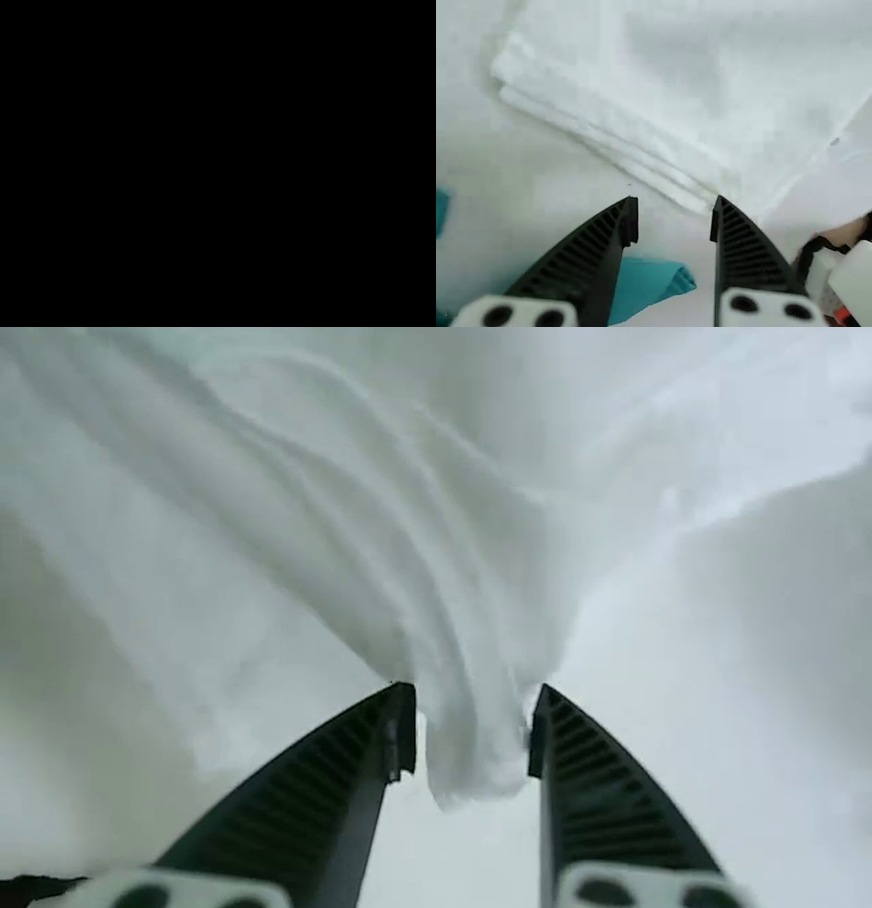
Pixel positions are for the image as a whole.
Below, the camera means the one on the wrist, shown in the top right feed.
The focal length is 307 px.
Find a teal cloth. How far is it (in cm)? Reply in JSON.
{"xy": [648, 283], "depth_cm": 20.1}
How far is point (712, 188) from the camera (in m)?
0.190
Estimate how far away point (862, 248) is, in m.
0.206
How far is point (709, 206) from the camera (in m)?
0.196
